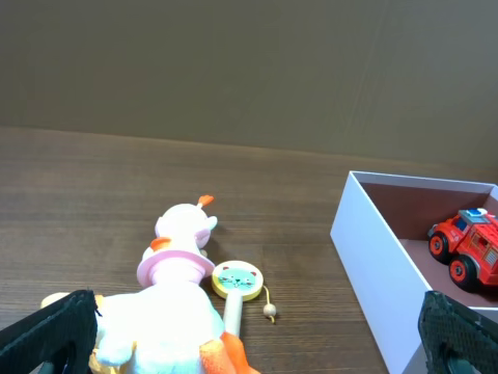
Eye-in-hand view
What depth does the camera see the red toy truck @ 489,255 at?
Estimated at 33.9 cm.
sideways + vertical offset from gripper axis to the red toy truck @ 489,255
It's 23.3 cm right and 13.8 cm down.
